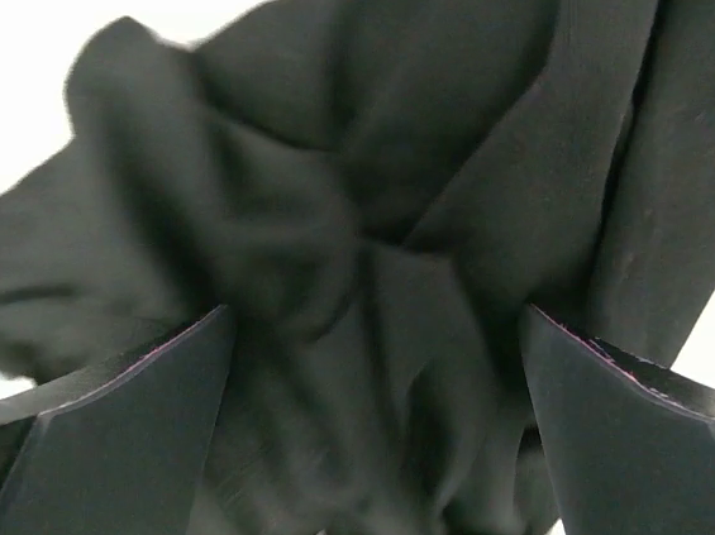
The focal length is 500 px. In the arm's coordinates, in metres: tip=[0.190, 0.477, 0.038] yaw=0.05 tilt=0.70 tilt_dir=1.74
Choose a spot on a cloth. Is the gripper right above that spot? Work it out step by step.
Cloth: pixel (432, 142)
Where the gripper would land: (374, 320)
Error right in the picture ≈ 0.018 m
Error up in the picture ≈ 0.052 m
Picture right, in the arm's axes = (cos(yaw), sin(yaw)) = (cos(0.05), sin(0.05)) = (0.999, 0.050)
Picture up, in the arm's axes = (-sin(yaw), cos(yaw)) = (-0.050, 0.999)
Move = error right × picture right + error up × picture up = 0.018 × (0.999, 0.050) + 0.052 × (-0.050, 0.999) = (0.015, 0.053) m
New position = tip + move = (0.190, 0.477) + (0.015, 0.053) = (0.205, 0.530) m
Distance to move = √(0.015² + 0.053²) = 0.055 m
Lined up (within 0.02 m)? 0.055 ≥ 0.02, so no
